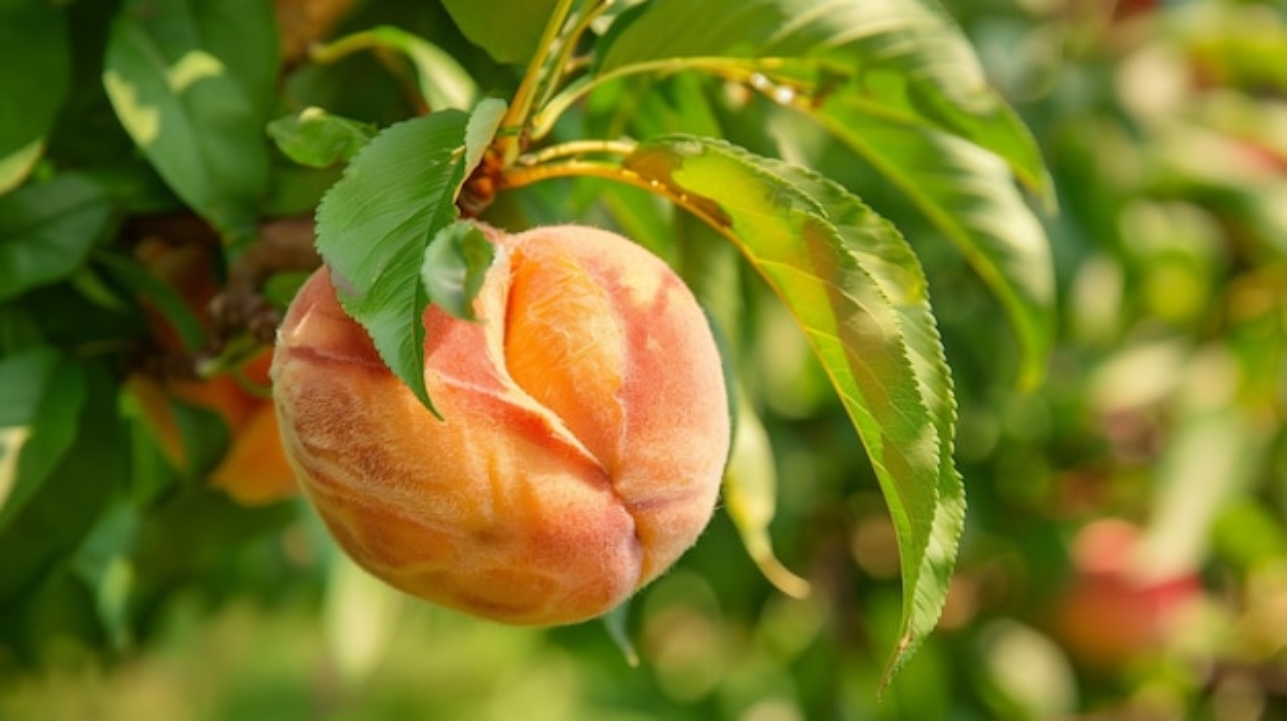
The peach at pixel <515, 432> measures 3 inches across.
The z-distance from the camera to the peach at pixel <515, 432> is 16 inches.
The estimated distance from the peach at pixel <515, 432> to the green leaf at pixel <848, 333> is 2 inches.
